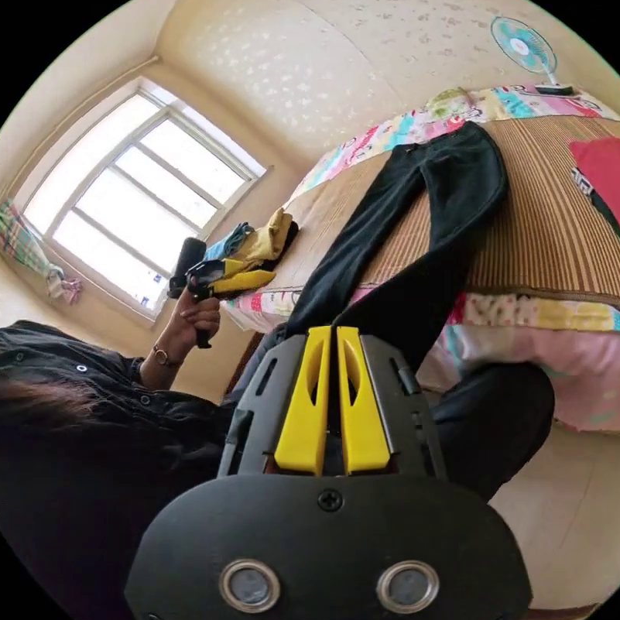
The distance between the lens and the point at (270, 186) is 222.8 centimetres.
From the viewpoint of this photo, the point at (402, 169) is 69.0 centimetres away.
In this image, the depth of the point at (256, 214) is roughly 219.2 centimetres.
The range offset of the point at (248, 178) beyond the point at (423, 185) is 166.8 centimetres.
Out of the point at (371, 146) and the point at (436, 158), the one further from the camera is the point at (371, 146).
